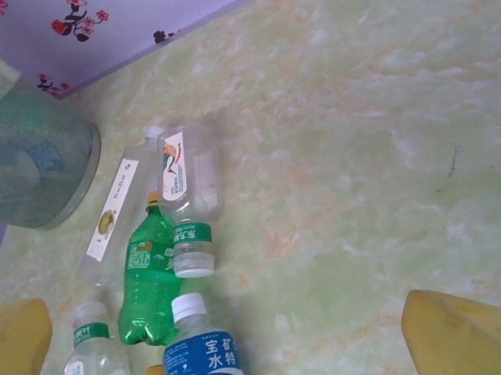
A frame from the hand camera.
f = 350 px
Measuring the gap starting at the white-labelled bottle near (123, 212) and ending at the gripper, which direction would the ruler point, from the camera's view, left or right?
right
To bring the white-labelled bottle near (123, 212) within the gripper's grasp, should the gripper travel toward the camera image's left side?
yes
